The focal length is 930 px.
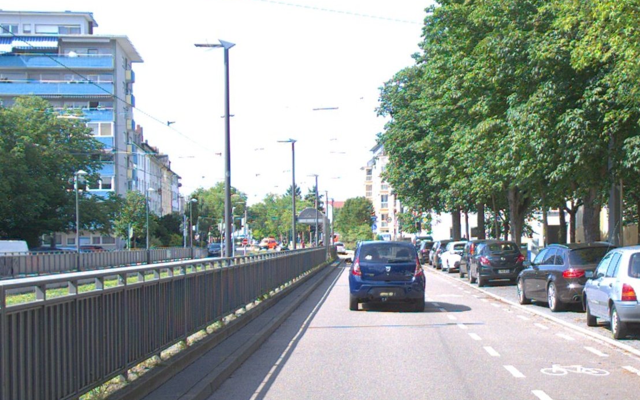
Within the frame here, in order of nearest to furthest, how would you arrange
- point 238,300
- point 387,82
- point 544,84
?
1. point 238,300
2. point 544,84
3. point 387,82

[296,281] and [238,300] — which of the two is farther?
[296,281]

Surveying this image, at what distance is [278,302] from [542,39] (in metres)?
10.2

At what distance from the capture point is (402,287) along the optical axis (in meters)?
19.7

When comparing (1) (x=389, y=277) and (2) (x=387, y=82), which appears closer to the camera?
(1) (x=389, y=277)

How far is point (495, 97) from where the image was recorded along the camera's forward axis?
32625mm

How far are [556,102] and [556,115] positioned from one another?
1.28 ft

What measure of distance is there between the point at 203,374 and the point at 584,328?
8589 mm

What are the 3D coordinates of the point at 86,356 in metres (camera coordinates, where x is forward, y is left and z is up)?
(7.21, 1.77, -1.13)

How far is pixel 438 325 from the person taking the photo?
1696cm

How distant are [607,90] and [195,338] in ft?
46.6

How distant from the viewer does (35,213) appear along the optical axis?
67.3 meters

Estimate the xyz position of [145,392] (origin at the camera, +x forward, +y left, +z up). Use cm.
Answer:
(829, 154, -162)

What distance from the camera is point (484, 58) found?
93.9ft

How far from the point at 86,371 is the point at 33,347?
3.77 feet

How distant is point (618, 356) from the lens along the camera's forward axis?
12.2m

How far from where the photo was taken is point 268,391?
974cm

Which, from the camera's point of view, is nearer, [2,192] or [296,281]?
[296,281]

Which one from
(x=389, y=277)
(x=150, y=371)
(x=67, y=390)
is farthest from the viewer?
(x=389, y=277)

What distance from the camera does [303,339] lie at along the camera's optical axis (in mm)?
14483

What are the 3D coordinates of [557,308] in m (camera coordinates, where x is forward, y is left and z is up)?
(19.90, -5.15, -2.25)

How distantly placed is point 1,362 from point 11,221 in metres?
69.2

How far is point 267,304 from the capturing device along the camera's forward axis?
18854 mm
